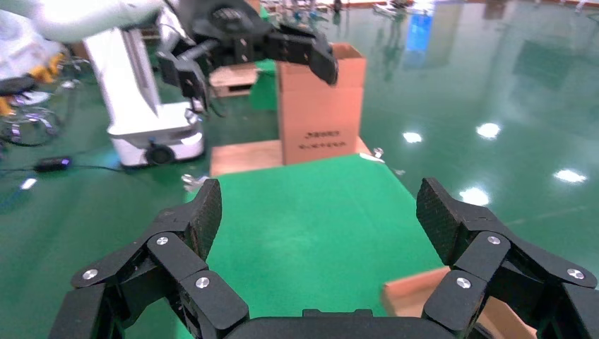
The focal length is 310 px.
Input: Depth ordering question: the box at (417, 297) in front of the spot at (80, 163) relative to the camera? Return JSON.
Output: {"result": true}
